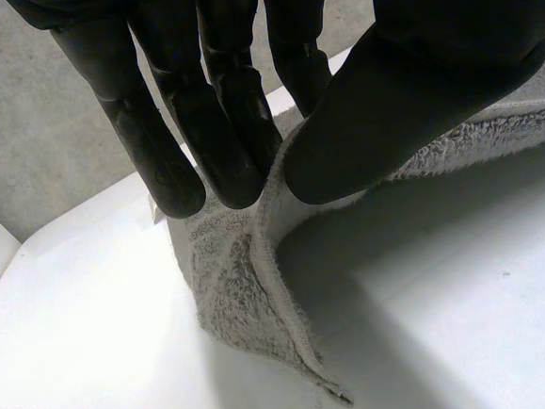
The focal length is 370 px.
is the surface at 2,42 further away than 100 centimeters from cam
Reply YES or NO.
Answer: NO.
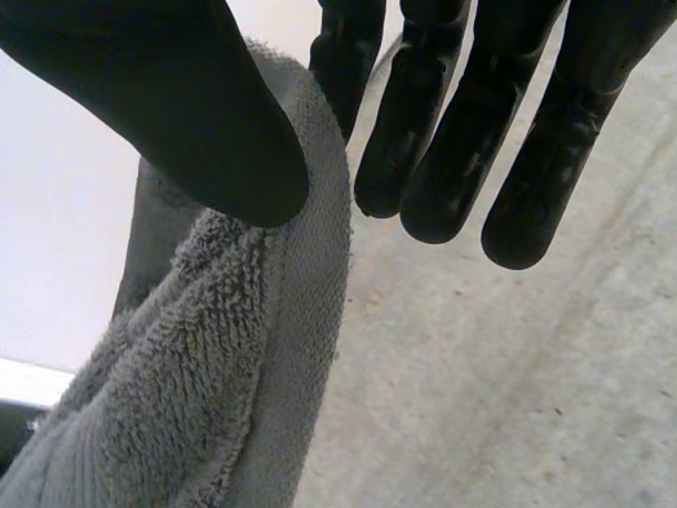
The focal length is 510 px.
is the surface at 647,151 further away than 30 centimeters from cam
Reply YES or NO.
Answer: YES.
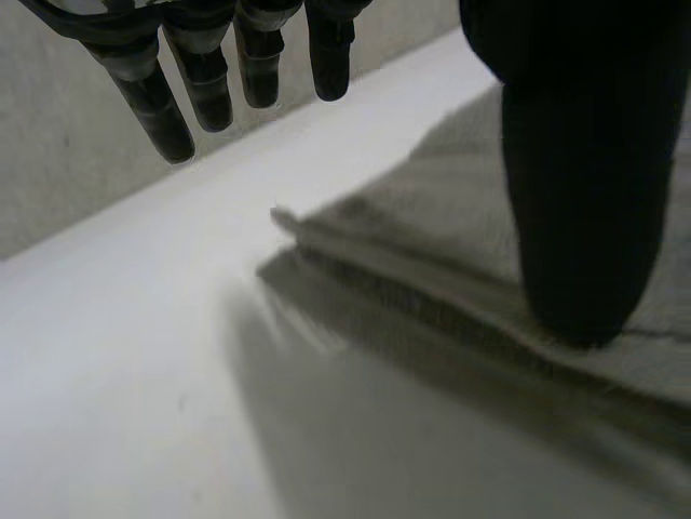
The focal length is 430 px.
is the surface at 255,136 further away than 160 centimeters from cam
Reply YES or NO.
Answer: NO.
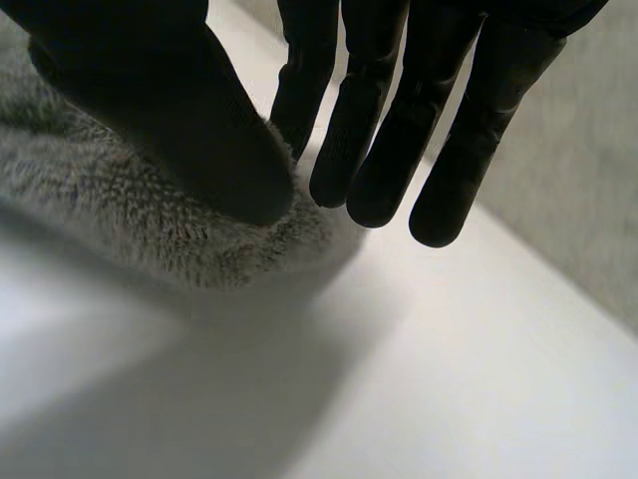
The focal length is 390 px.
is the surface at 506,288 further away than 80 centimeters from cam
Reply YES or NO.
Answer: NO.
